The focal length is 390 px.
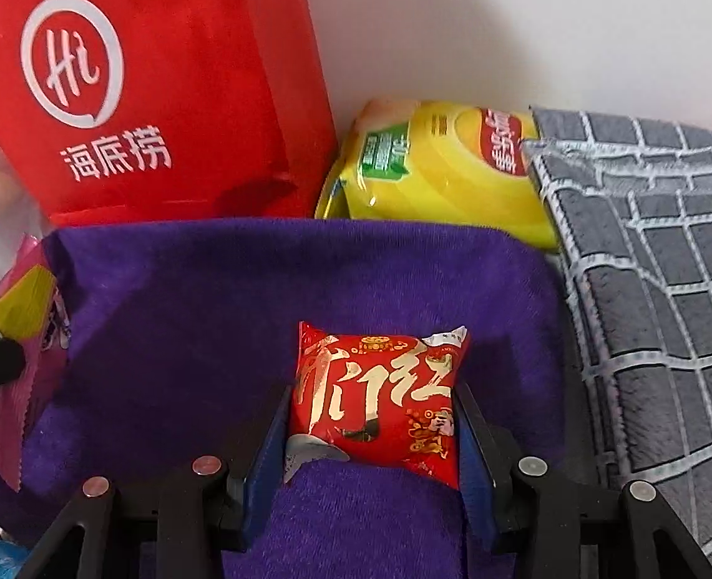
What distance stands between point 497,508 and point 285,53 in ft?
0.646

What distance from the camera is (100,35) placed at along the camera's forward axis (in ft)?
0.398

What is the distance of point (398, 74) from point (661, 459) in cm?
27.3

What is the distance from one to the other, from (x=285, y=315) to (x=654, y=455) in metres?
0.182

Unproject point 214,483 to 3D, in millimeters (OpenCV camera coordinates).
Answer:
(-29, 39, 67)

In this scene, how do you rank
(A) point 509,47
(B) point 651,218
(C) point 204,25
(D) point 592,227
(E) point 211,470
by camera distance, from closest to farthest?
(E) point 211,470 → (C) point 204,25 → (D) point 592,227 → (B) point 651,218 → (A) point 509,47

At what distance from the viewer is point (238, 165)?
18.2cm

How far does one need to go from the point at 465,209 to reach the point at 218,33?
0.488ft

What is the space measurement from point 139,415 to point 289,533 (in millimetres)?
103

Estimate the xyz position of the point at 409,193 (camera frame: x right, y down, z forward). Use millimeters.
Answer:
(28, -51, 201)

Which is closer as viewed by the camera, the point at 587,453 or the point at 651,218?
the point at 587,453

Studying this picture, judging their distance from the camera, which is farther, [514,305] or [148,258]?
[148,258]

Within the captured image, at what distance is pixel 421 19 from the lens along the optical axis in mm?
211

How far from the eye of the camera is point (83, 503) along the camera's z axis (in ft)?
0.176

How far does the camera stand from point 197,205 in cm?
20.6

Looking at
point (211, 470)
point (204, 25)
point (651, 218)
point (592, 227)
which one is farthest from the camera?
point (651, 218)

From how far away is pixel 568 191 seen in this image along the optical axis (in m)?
0.152

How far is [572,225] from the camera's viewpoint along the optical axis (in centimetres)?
14.3

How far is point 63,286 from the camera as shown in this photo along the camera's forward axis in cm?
23.2

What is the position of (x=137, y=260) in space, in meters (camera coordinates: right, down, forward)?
(-0.149, -0.020, 0.232)

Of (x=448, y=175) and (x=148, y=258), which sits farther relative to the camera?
(x=148, y=258)

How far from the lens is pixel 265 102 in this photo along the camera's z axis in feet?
0.502

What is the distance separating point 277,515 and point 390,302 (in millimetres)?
116
